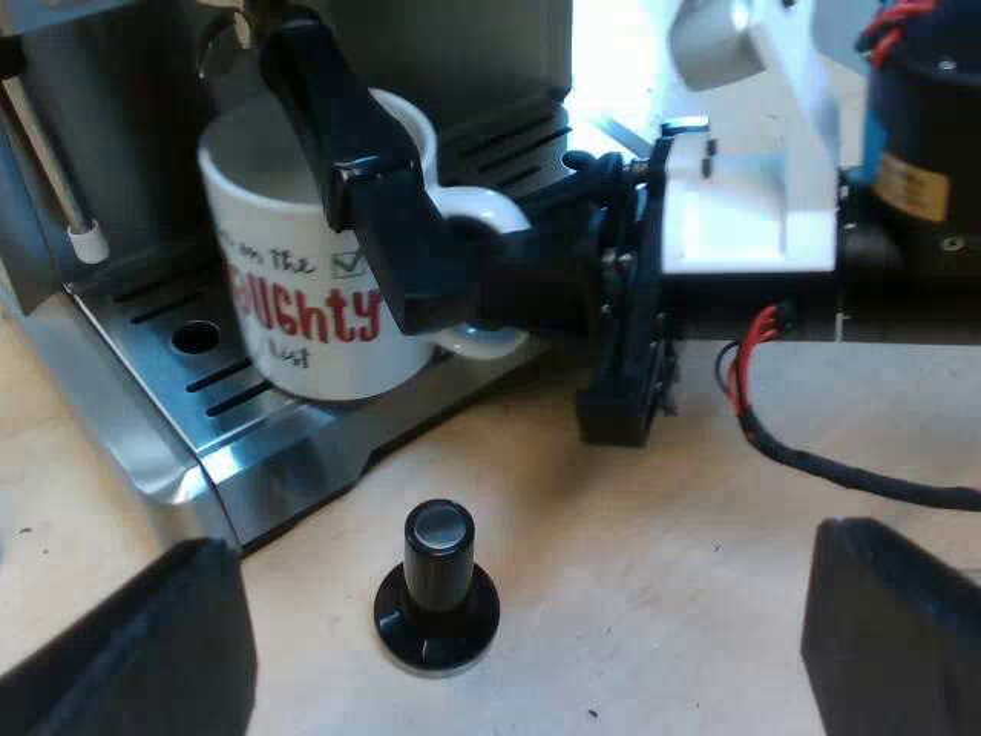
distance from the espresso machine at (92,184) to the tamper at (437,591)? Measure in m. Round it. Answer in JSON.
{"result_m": 0.21}
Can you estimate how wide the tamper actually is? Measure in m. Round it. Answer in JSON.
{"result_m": 0.05}
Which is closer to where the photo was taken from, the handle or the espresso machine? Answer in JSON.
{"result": "handle"}
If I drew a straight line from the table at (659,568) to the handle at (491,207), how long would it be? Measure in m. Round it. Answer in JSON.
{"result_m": 0.17}
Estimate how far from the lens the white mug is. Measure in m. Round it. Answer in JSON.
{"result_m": 0.32}
